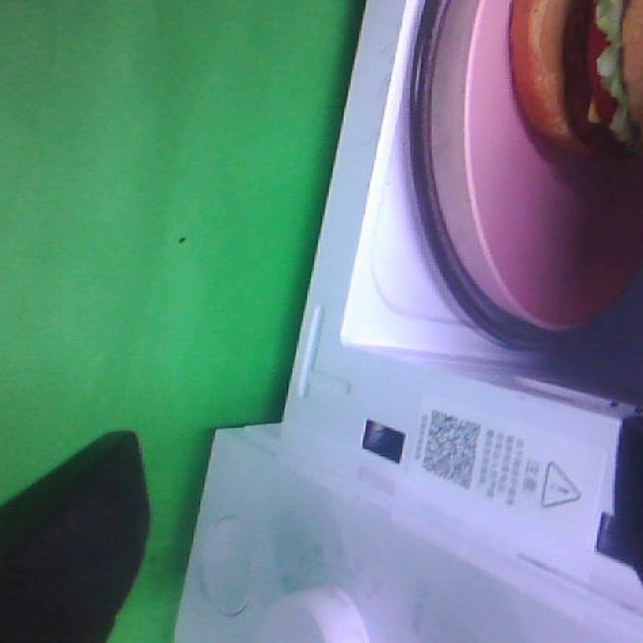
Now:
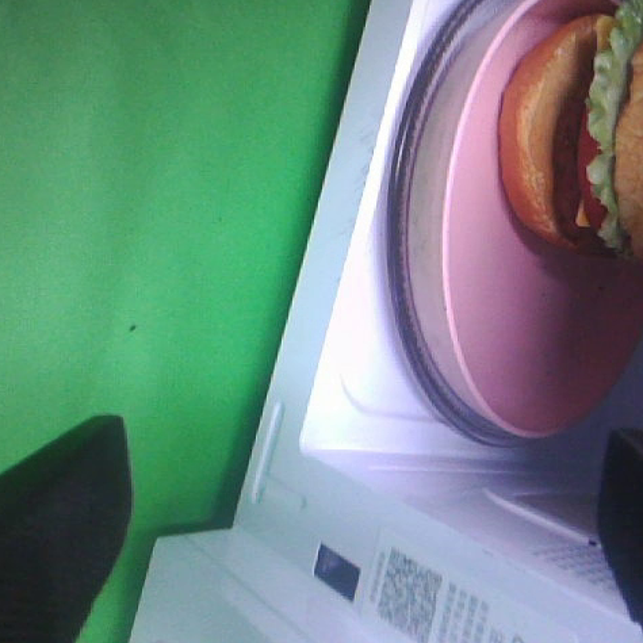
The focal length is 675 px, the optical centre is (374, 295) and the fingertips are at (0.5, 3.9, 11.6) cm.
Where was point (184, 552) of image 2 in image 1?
[240, 442]
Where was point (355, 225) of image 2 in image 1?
[380, 134]
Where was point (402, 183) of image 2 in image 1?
[422, 90]
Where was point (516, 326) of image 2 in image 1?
[533, 232]
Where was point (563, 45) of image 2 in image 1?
out of view
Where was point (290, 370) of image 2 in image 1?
[326, 274]
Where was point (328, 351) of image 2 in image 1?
[362, 252]
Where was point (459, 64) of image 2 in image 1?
out of view
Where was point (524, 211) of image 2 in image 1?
[538, 116]
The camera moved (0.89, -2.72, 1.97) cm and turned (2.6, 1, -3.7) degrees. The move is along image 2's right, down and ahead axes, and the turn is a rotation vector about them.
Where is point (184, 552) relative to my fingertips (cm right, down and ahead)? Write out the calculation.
Same point in image 1: (240, 442)
Lens distortion: small
With the camera's turn undone = (240, 442) rotated by (-2.6, -1, 3.7) degrees = (216, 466)
Parallax in y = 466 - 552 = -86 px
Pixels from centre = 466 - 295 = 171 px
Depth = (focal length * move down - pixels from centre * move ahead) / parallax = (675 * (-2.72) - 171 * 1.97) / (-86) = (-1836 - 336.87) / (-86) = -2172.87 / (-86) = 25.3 cm
Right of the camera = (x - centre x) * depth / focal length = (184 - 374) * 25.3 / 675 = -7.1 cm
Down from the camera = (y - centre y) * depth / focal length = (552 - 295) * 25.3 / 675 = 9.6 cm
From the fingertips = (right, down, depth) - fingertips = (-7.1, 9.6, 25.3) - (0.5, 3.9, 11.6) = (-7.6, 5.7, 13.7) cm
Between the fingers? no
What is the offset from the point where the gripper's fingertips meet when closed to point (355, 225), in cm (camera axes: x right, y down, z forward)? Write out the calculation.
Same point in image 1: (380, 134)
Lens distortion: small
With the camera's turn undone = (380, 134) rotated by (-2.6, -1, 3.7) degrees = (378, 166)
Parallax in y = 166 - 225 = -59 px
Pixels from centre = 166 - 295 = -129 px
Depth = (focal length * move down - pixels from centre * move ahead) / parallax = (675 * (-2.72) - (-129) * 1.97) / (-59) = (-1836 - (-254.13)) / (-59) = -1581.87 / (-59) = 26.8 cm
Right of the camera = (x - centre x) * depth / focal length = (355 - 374) * 26.8 / 675 = -0.8 cm
Down from the camera = (y - centre y) * depth / focal length = (225 - 295) * 26.8 / 675 = -2.8 cm
From the fingertips = (right, down, depth) - fingertips = (-0.8, -2.8, 26.8) - (0.5, 3.9, 11.6) = (-1.3, -6.7, 15.2) cm
Between the fingers? no
